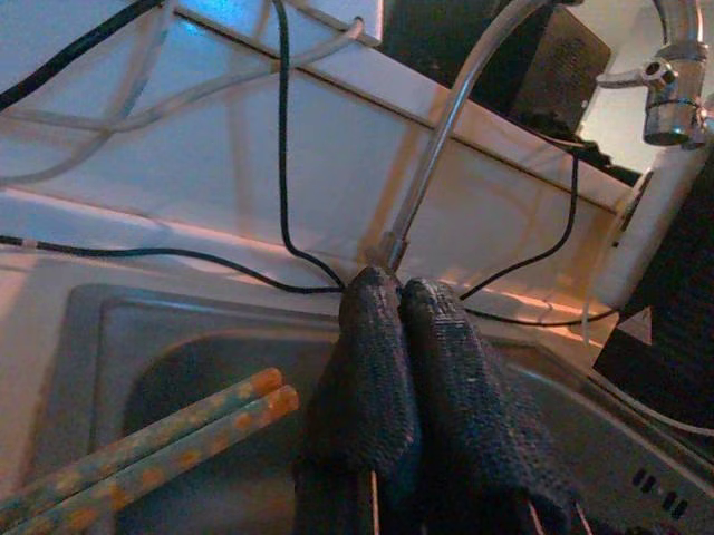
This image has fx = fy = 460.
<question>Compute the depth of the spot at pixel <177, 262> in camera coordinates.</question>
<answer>406 millimeters</answer>
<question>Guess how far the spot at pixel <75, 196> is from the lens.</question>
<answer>363 millimeters</answer>
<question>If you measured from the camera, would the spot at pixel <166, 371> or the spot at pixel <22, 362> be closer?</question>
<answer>the spot at pixel <22, 362></answer>
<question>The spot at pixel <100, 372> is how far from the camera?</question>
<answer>248 millimeters</answer>
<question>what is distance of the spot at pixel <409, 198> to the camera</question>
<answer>418 millimeters</answer>
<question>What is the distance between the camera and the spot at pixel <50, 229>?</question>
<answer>355 millimeters</answer>
